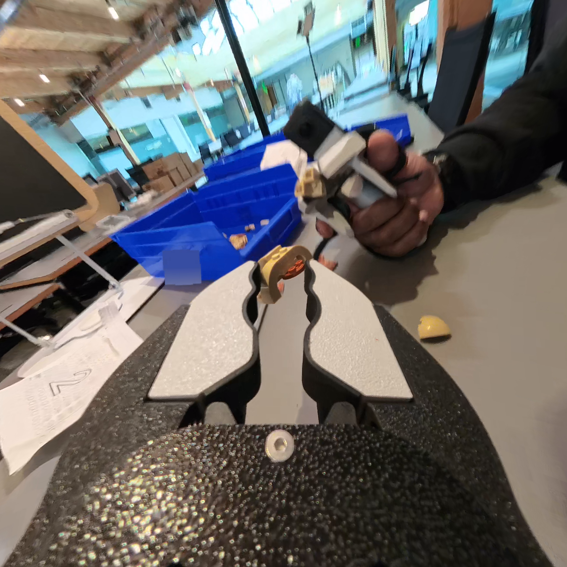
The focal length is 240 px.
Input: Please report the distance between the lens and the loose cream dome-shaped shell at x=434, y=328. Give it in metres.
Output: 0.179
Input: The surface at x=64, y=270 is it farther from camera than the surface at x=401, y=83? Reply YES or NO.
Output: NO
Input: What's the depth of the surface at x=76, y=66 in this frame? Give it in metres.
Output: 4.651
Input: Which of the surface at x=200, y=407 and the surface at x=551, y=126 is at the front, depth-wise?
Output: surface at x=200, y=407
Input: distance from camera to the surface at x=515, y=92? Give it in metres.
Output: 0.282
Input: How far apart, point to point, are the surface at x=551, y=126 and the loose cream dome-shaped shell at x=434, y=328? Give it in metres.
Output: 0.288
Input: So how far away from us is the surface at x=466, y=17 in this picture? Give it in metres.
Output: 1.056
